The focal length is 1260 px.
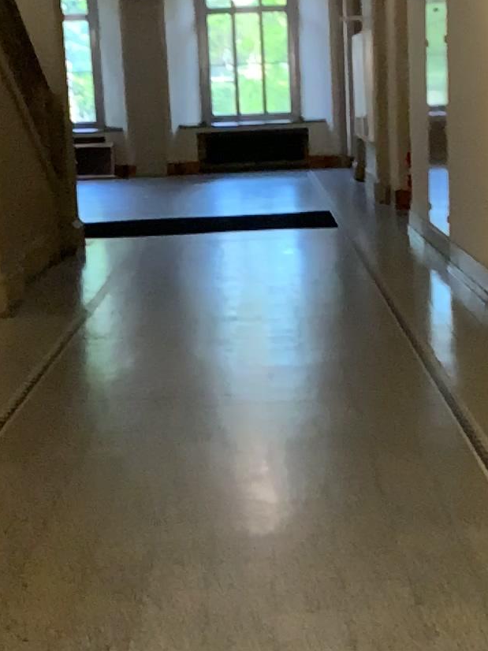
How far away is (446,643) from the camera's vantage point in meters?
3.31

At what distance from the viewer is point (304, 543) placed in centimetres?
408

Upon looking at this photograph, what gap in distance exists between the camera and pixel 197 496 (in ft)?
15.0

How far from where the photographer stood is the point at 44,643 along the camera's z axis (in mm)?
3430
